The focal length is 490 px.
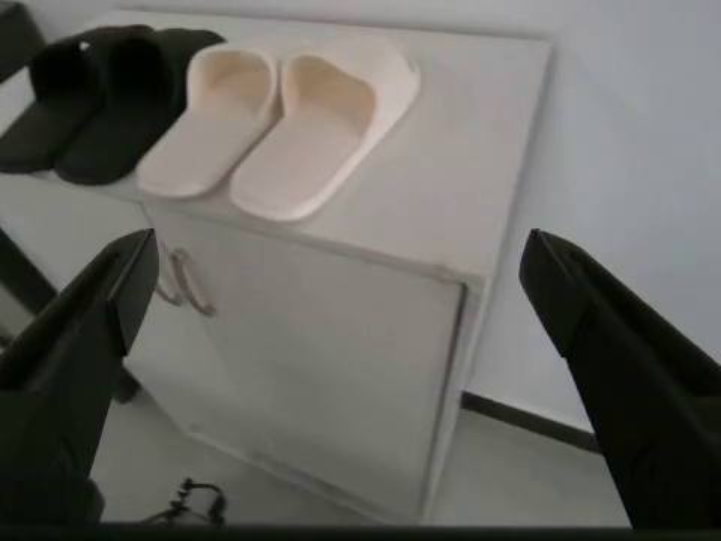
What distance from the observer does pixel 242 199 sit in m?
0.346

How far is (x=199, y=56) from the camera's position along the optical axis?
1.335 ft

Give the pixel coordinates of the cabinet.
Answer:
[328, 361]

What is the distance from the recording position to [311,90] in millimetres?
398

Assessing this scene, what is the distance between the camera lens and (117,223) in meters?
0.433

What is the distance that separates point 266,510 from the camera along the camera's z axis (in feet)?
3.082

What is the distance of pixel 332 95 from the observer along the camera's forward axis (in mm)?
396
